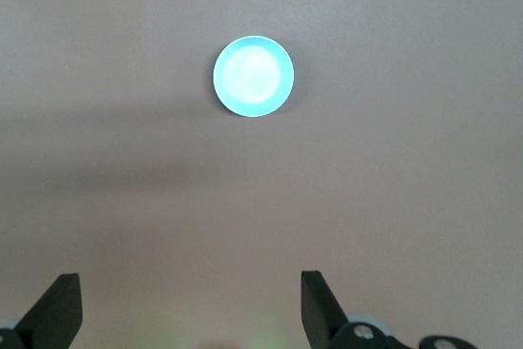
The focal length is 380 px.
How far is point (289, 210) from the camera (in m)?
0.646
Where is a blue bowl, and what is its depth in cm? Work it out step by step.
Pixel: (253, 70)
Edges: (253, 36), (253, 116)
Size in pixels = 116 - 36 = 80 px
Physical size: about 12.1 cm
Distance = focal length * physical size / size in pixels = 380 * 12.1 / 80 = 57.5 cm
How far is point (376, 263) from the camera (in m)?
0.664
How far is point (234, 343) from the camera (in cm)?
71.0
